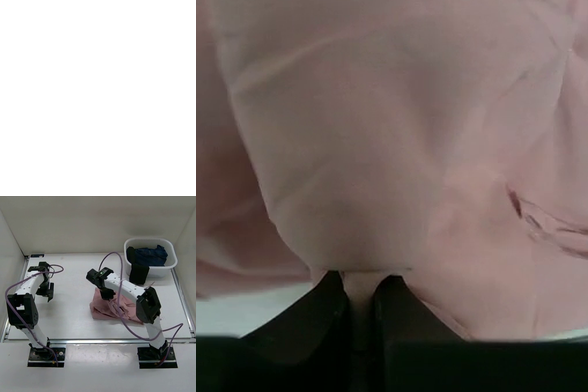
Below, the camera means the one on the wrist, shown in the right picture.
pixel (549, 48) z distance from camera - 8.3 inches
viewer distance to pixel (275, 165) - 6.2 inches
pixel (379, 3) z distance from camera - 6.4 inches
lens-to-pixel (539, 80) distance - 8.4 inches
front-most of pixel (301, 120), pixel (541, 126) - pixel (301, 120)
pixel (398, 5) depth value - 6.5 inches
